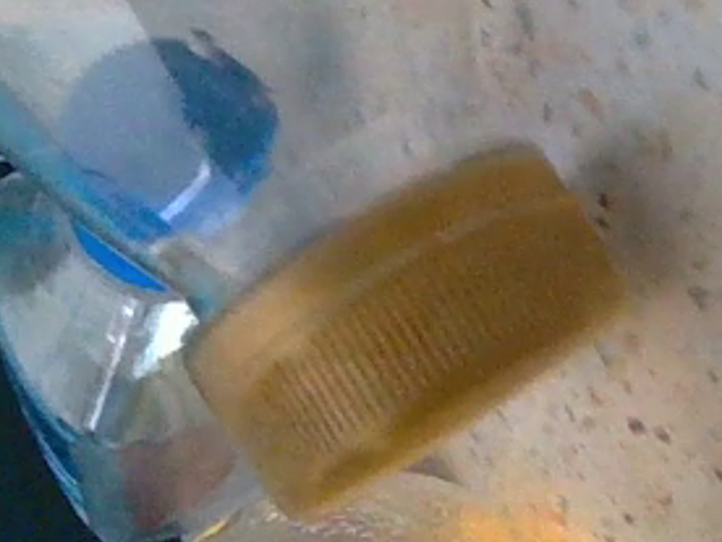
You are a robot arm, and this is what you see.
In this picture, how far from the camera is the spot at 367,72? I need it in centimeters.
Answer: Maybe 10.3 cm.
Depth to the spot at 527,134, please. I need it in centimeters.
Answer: Depth: 11.5 cm.
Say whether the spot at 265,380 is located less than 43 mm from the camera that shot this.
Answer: no
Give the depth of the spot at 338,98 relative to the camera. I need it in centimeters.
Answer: Depth: 10.1 cm.
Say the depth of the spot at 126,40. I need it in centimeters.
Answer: Maybe 9.8 cm.
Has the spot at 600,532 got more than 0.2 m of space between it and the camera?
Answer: no
